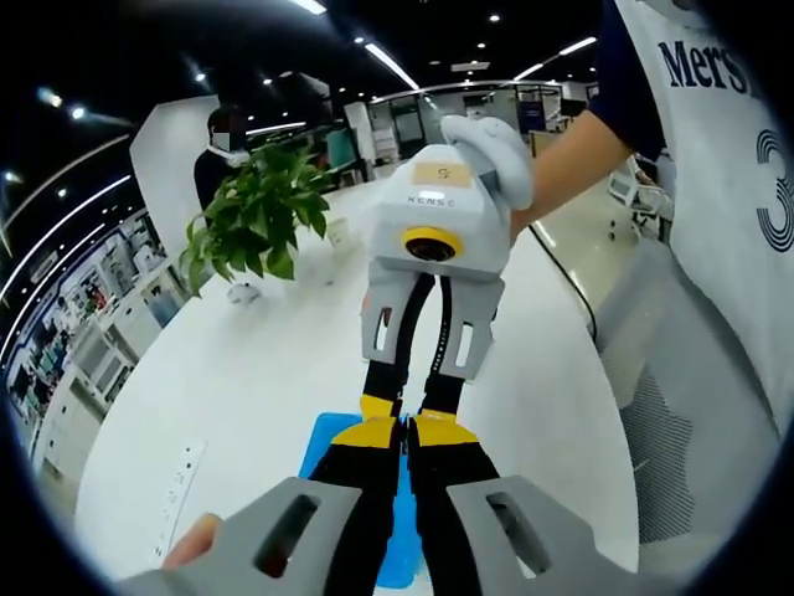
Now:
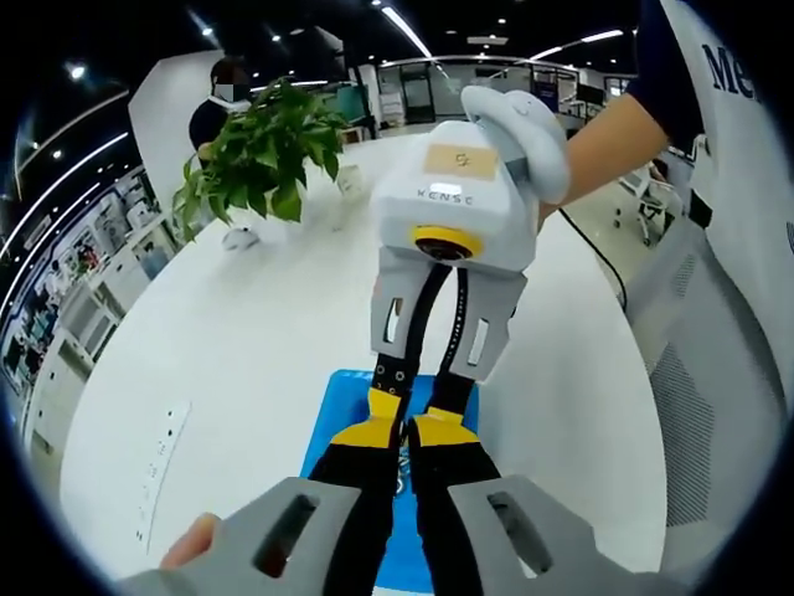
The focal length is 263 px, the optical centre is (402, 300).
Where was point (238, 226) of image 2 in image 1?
[240, 282]
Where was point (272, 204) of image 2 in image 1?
[267, 264]
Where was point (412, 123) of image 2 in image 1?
[406, 158]
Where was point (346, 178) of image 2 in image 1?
[335, 232]
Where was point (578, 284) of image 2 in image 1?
[547, 318]
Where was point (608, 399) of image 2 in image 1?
[571, 425]
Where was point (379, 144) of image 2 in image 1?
[370, 188]
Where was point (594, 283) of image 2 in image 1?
[564, 314]
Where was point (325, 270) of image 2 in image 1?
[318, 322]
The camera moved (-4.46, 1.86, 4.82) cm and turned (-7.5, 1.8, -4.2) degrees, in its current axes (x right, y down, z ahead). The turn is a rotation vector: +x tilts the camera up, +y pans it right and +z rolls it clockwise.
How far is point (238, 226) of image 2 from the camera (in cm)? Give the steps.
In image 1: (240, 282)
Lens distortion: too large to triangulate
Estimated depth ≈ 53.9 cm
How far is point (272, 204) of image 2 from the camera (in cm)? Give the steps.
In image 1: (267, 264)
Lens distortion: too large to triangulate
Estimated depth ≈ 41.4 cm
